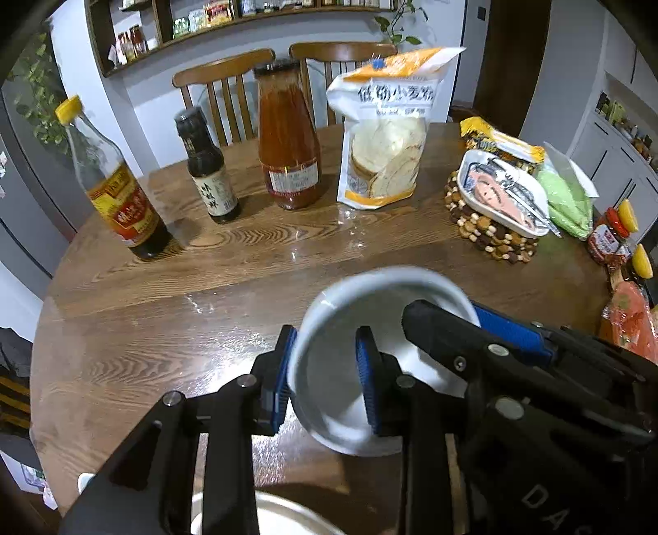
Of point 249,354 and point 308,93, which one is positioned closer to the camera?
point 249,354

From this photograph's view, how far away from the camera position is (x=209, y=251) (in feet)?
0.952

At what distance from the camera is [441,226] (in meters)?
0.301

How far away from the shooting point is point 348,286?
102 millimetres

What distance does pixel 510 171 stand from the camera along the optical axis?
279 mm

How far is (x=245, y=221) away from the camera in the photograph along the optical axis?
315mm

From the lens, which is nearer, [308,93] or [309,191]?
[309,191]

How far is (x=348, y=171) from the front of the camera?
27.8cm

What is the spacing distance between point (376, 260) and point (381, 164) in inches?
4.20

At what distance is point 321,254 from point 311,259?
0.014 m

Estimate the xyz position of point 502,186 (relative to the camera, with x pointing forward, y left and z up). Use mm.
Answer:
(269, -232, 111)

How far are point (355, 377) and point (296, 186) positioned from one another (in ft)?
0.744

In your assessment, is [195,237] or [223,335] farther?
[195,237]

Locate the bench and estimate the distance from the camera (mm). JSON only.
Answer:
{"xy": [165, 329], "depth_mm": 233}

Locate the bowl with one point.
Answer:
[329, 371]

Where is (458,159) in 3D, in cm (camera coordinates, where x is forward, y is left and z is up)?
(39.3, -23.8, 20.3)

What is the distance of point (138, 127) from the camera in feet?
2.878

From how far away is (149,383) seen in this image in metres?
0.197

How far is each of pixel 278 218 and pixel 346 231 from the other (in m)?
0.089
